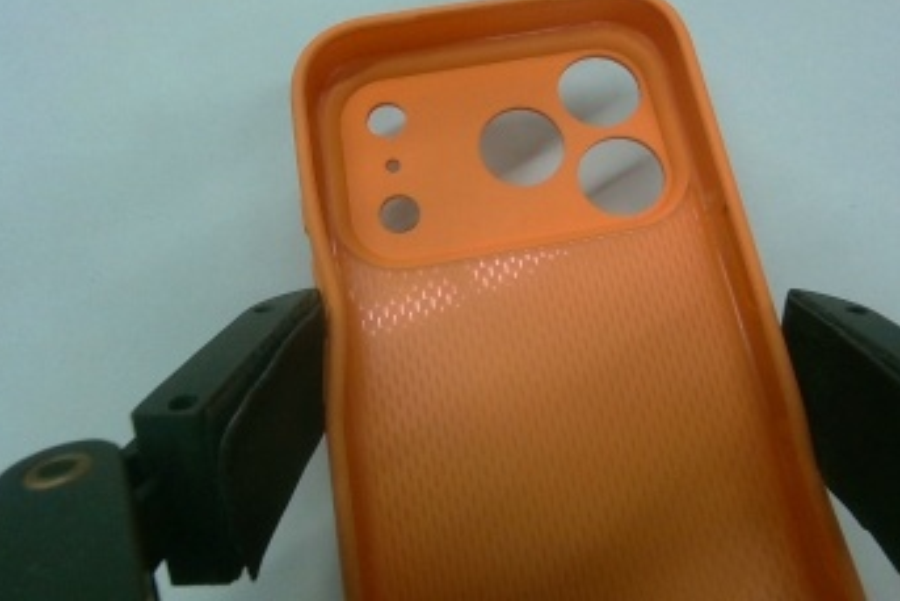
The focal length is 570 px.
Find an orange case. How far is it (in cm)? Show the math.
Position in the image: (570, 455)
Edge pixels: (332, 334), (766, 287)
Size in the image = sqrt((766 - 332)^2 + (334 - 287)^2) = 437 px
Physical size ≈ 6.5 cm
Depth = focal length * physical size / size in the image = 570 * 6.5 / 437 = 8.5 cm
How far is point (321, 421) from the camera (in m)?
0.084
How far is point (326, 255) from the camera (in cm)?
8.6
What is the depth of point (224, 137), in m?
0.132
